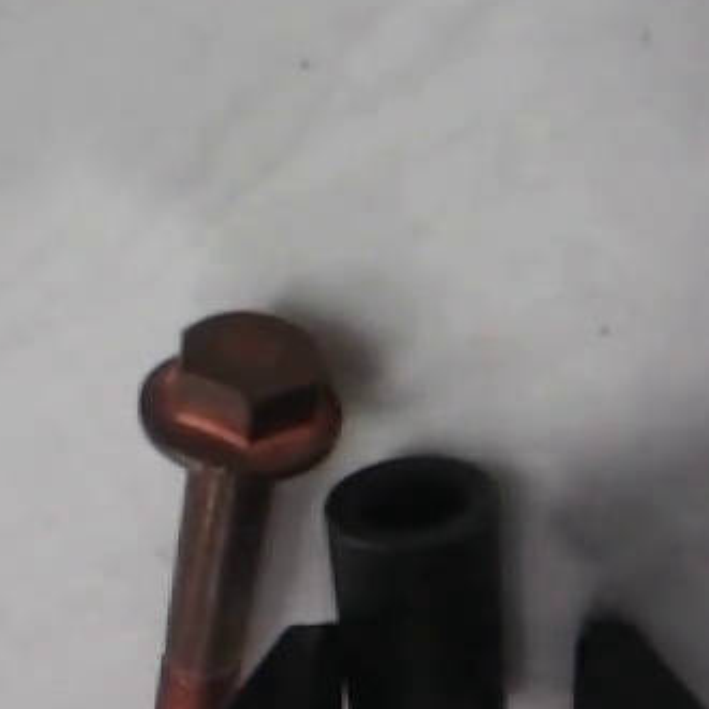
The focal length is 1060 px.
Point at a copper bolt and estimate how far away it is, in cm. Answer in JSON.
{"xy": [215, 527], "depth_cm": 11.0}
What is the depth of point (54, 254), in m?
0.12
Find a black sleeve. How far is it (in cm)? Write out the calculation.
Location: (420, 551)
Opposite edges: (342, 640), (507, 622)
Size in pixels = √((507 − 342)² + (640 − 622)²) = 166 px
Physical size ≈ 1.7 cm
Depth = focal length × physical size / size in pixels = 1060 × 1.7 / 166 = 10.9 cm
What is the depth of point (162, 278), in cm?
11.4
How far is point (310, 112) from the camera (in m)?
0.10
